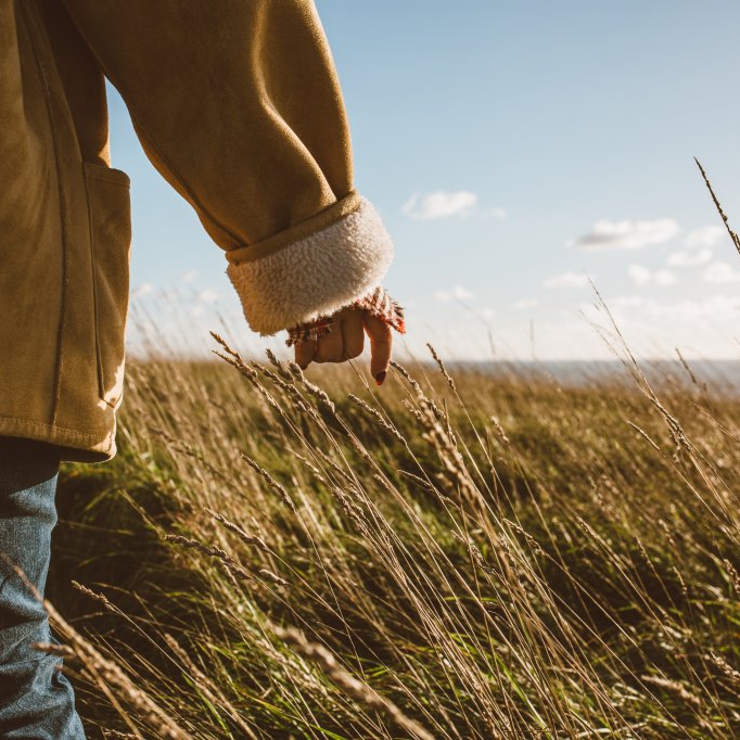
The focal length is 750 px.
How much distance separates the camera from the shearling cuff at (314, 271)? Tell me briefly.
Looks like 67.6 cm.
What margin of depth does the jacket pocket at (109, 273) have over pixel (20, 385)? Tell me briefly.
by 9.0 cm
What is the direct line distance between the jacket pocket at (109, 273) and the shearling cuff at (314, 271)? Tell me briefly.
About 17.9 cm, straight-line.
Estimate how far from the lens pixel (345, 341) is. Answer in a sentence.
The camera is 75.9 cm from pixel (345, 341).
